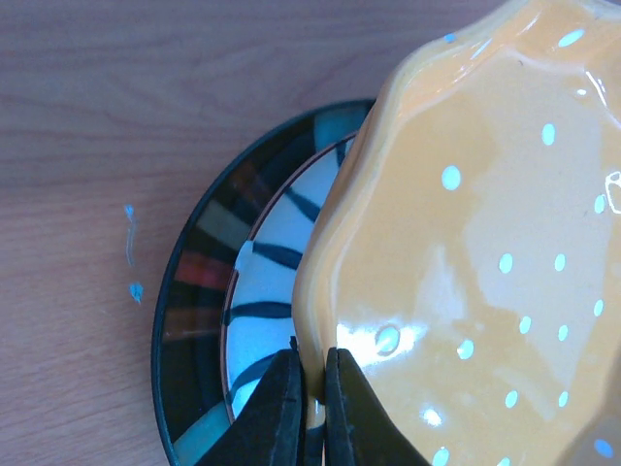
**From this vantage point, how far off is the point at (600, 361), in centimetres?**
Approximately 16.2 cm.

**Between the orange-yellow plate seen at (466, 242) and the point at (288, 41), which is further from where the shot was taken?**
The point at (288, 41).

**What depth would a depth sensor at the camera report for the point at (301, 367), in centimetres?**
Approximately 8.3 cm.

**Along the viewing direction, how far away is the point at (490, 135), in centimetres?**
Approximately 12.7 cm.

